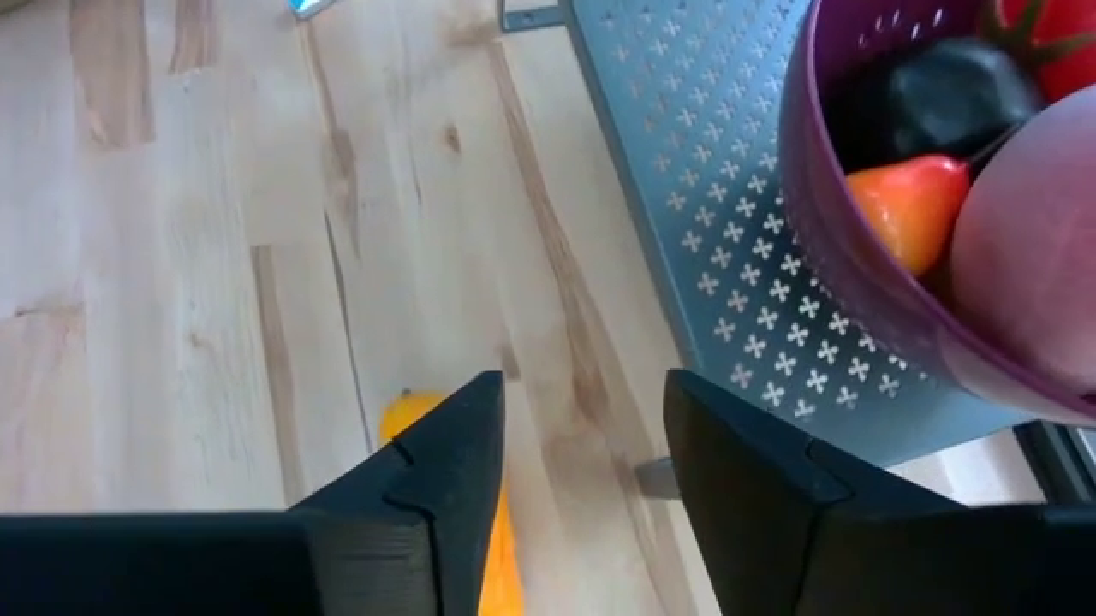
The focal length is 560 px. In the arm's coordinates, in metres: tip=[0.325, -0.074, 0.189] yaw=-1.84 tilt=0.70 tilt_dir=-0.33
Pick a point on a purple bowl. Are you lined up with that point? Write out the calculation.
Purple bowl: at (850, 31)
Spot straight below the gripper: (547, 463)
Gap right in the image ≈ 0.077 m
Gap up in the image ≈ 0.106 m
Image right, in the arm's axes = (cos(yaw), sin(yaw)) = (cos(-1.84), sin(-1.84)) = (-0.266, -0.964)
Image up, in the arm's axes = (-sin(yaw), cos(yaw)) = (0.964, -0.266)
Move = gap right × image right + gap up × image up = 0.077 × (-0.266, -0.964) + 0.106 × (0.964, -0.266) = (0.082, -0.102) m
Goal = tip + move = (0.325, -0.074) + (0.082, -0.102) = (0.407, -0.176) m
Length of the move = √(0.082² + (-0.102)²) = 0.131 m
Lined up (within 0.02 m)? 0.131 ≥ 0.02, so no
